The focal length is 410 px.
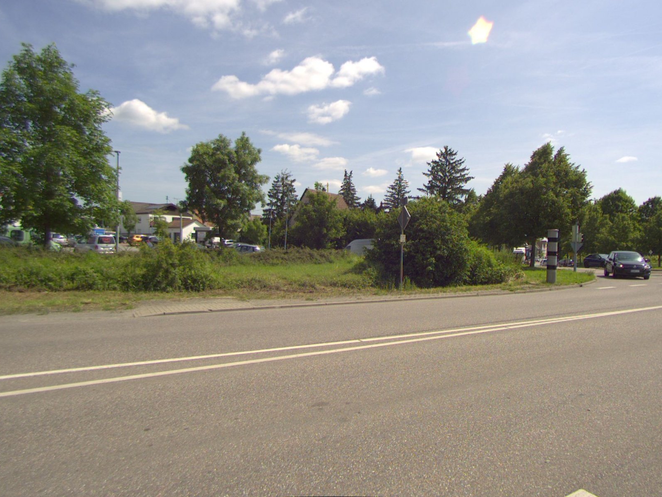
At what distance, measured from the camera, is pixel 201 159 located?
81.5 feet

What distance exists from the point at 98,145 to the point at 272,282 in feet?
34.4

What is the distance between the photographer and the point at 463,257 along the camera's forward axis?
65.0 ft

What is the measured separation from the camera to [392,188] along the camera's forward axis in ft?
232

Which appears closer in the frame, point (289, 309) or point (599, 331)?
point (599, 331)

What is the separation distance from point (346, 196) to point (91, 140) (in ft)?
177

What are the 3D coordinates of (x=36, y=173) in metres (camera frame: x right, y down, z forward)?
(-12.97, -3.15, 18.07)

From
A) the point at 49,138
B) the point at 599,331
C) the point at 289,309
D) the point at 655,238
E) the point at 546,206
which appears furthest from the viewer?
the point at 655,238

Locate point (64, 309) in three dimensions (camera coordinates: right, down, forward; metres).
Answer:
(-5.77, 1.26, 8.87)

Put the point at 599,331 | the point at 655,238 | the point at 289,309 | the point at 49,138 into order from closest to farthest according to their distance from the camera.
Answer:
the point at 599,331
the point at 289,309
the point at 49,138
the point at 655,238

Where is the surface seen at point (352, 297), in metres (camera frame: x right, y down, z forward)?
(0.60, 1.32, 11.47)

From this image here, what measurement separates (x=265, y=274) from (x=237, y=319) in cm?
881

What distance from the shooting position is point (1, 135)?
52.8 ft

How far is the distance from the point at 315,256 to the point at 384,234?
8953 mm

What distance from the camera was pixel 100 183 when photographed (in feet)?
60.9

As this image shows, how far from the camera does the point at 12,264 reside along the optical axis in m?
13.1

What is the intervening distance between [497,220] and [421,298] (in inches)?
959

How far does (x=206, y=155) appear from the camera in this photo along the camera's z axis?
2485 centimetres

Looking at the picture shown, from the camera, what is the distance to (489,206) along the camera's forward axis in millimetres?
36645

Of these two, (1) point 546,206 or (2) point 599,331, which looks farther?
(1) point 546,206

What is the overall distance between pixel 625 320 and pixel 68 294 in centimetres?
1437

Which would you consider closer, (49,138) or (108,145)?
(49,138)

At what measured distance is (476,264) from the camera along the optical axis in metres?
22.1
